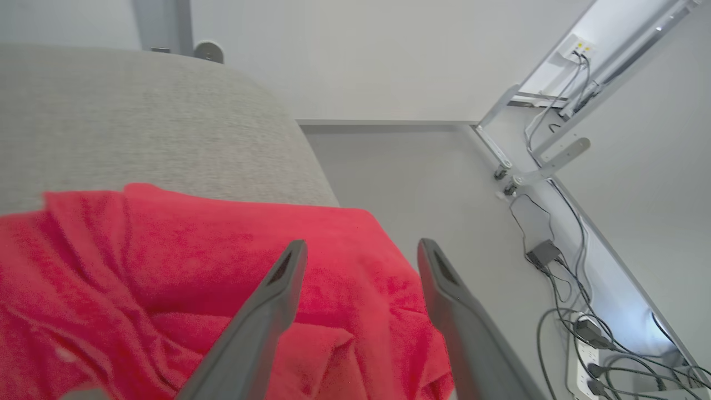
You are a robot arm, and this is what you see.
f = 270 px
**Can you tell me which is farther away, point column 56, row 124 or point column 662, row 222?**
Point column 662, row 222, it's more distant.

**Need depth of point column 58, row 131 from the camera.**
Its depth is about 17.3 cm.

**Please report the distance between the lens and point column 662, row 234.**
The depth is 72.7 cm.

**what is distance between point column 662, row 234 and point column 56, row 124**
~121.0 cm

**What is the direct line distance between point column 58, row 131 and point column 662, row 222?**
About 119.3 cm, straight-line.

